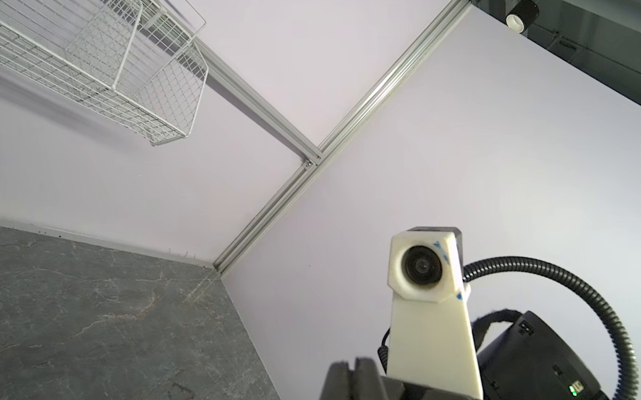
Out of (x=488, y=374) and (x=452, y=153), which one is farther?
(x=452, y=153)

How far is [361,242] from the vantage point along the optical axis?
0.813 meters

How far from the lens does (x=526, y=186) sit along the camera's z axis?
0.686m

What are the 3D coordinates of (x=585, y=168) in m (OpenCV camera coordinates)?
(0.540, -0.059, 0.645)

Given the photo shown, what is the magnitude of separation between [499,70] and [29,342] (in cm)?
97.6

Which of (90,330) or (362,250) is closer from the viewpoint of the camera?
(90,330)

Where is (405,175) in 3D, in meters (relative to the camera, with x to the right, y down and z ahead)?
(0.211, -0.057, 0.811)

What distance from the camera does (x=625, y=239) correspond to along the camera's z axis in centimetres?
58.7

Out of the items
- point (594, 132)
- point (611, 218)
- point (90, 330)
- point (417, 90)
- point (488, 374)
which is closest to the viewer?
point (488, 374)

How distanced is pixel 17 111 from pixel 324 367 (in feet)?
2.247

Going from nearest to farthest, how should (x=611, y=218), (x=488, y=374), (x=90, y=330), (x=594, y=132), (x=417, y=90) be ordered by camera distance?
1. (x=488, y=374)
2. (x=90, y=330)
3. (x=611, y=218)
4. (x=594, y=132)
5. (x=417, y=90)

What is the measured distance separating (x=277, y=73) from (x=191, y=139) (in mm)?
211

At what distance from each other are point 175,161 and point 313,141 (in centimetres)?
33.2

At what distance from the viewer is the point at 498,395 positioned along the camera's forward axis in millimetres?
208

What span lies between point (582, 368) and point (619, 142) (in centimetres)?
65.5

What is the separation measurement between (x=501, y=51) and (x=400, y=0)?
0.280 meters

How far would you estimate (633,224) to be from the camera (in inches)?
23.12

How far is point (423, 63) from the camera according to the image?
0.873 meters

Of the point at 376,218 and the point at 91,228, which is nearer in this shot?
the point at 91,228

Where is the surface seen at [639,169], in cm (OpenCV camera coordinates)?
(61.8, -5.5, 60.3)

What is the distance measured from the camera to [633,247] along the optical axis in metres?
0.578

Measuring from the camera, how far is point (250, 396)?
668 millimetres

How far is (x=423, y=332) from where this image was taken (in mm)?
166
